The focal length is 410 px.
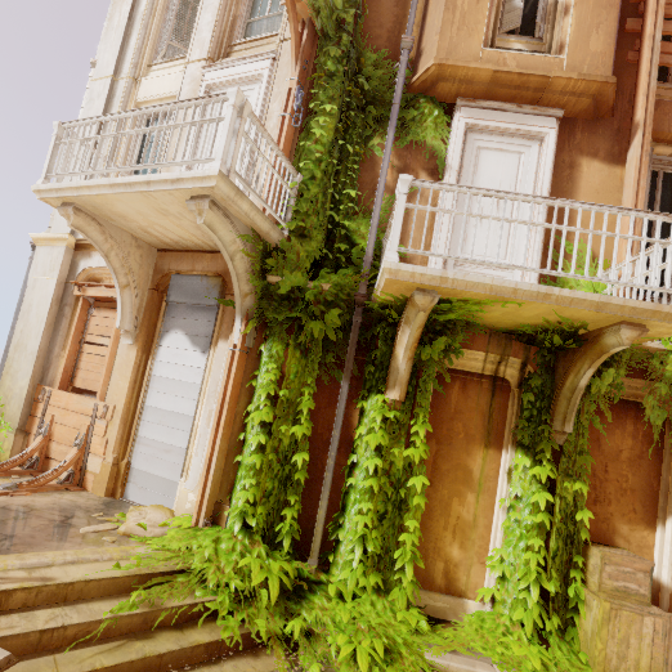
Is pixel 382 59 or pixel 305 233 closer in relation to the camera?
pixel 305 233

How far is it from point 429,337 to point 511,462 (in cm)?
221

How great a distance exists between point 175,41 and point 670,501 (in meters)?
12.2

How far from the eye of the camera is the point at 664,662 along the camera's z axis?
16.7 feet

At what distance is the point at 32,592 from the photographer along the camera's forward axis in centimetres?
365

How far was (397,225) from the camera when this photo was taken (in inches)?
197

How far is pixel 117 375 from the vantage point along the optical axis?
732cm

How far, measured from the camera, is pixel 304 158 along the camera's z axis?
687 centimetres

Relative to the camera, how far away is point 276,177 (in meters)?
6.19

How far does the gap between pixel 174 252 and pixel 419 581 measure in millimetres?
6830

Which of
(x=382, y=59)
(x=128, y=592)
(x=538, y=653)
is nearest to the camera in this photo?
(x=128, y=592)

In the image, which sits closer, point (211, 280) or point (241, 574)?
point (241, 574)

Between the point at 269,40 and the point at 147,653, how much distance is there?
32.3 ft

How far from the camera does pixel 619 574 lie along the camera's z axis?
218 inches

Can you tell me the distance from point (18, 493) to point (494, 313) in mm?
7563

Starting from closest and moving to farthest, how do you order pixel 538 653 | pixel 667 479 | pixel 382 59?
pixel 538 653 < pixel 667 479 < pixel 382 59

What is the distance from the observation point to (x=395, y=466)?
19.5 ft

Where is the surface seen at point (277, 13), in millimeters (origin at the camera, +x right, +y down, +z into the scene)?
(-1210, -6430, 8553)

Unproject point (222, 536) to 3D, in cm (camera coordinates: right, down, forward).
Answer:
(-155, 271, 532)

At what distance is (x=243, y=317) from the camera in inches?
245

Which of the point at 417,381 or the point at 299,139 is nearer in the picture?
the point at 417,381

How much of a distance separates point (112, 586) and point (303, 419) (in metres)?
3.06

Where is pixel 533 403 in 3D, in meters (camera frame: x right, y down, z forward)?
(2.84, 1.00, 6.16)
